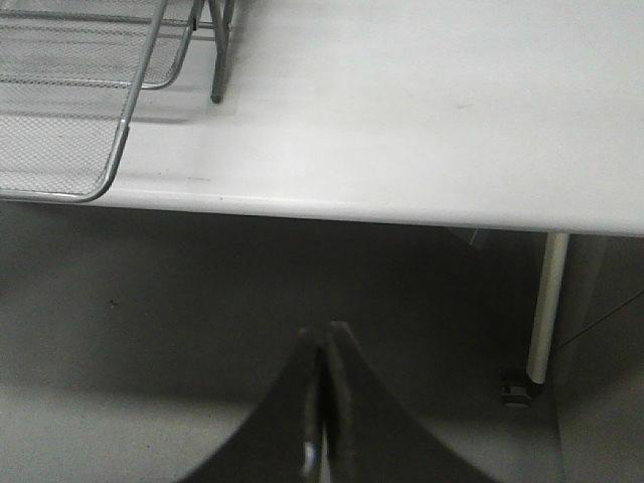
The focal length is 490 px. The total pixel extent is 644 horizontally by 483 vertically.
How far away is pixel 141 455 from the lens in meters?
1.007

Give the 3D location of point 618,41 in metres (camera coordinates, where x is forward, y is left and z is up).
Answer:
(0.532, -0.319, 0.200)

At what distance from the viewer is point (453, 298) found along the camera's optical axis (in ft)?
3.775

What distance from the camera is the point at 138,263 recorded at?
3.934 ft

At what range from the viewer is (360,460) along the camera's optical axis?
0.207 ft

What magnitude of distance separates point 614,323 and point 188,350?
82.2 centimetres

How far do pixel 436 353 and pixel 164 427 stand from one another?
59.5 cm

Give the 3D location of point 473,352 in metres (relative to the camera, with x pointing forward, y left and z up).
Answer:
(1.092, -0.339, -0.269)

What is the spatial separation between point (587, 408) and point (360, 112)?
672 millimetres

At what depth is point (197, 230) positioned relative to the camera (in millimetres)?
1221

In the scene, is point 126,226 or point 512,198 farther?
point 126,226

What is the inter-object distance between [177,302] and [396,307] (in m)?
0.508

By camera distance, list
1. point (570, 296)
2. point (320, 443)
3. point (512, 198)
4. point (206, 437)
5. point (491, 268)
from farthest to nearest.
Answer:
point (491, 268) → point (206, 437) → point (570, 296) → point (512, 198) → point (320, 443)

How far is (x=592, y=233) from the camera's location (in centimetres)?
43.9

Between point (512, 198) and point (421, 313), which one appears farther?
point (421, 313)

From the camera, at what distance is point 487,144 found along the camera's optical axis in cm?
46.8

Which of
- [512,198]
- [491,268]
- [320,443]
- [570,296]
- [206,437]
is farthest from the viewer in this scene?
[491,268]

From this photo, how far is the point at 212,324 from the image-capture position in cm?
112.8

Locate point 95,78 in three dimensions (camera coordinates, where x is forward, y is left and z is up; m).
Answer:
(0.497, 0.223, 0.150)

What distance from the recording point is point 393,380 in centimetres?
106.9

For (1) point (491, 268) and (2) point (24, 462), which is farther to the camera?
(1) point (491, 268)

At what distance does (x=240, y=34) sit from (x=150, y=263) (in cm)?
78.8
